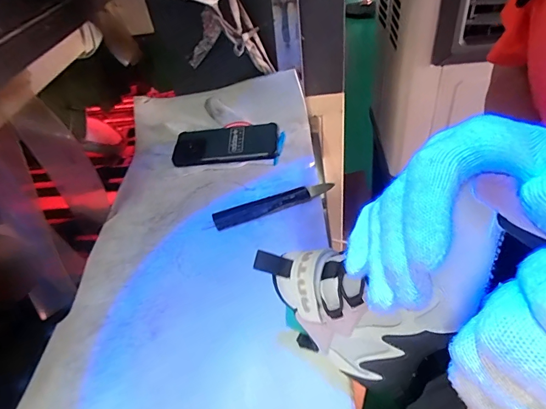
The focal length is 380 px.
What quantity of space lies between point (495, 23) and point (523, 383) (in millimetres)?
721

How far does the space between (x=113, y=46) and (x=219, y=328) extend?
443mm

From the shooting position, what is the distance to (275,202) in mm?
503

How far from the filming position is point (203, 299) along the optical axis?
41.9cm

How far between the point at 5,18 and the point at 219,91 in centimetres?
32.8

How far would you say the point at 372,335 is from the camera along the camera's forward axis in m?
0.25

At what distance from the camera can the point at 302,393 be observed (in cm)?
33.4

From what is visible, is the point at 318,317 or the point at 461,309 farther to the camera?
the point at 318,317

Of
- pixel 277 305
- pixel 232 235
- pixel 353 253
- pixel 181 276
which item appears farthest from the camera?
pixel 232 235

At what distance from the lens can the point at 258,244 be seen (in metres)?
0.47

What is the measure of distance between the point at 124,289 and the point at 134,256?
4.8 cm

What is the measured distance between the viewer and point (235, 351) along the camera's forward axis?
0.37 m

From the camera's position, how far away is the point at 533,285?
139mm

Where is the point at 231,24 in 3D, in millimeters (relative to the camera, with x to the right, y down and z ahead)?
(-57, -251, 532)

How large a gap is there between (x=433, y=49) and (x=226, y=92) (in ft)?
1.28

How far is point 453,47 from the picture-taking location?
2.234 ft

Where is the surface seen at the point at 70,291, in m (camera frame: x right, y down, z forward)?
(-0.237, 0.102, 0.446)

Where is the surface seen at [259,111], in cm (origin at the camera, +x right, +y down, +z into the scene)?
(-2.3, -15.5, 63.5)

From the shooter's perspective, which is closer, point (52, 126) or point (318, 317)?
point (318, 317)

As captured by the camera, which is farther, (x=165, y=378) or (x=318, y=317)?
(x=165, y=378)

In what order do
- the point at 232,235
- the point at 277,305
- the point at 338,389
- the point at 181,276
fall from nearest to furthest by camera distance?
the point at 338,389
the point at 277,305
the point at 181,276
the point at 232,235

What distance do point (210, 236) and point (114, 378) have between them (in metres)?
0.19

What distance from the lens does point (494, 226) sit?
0.573 ft
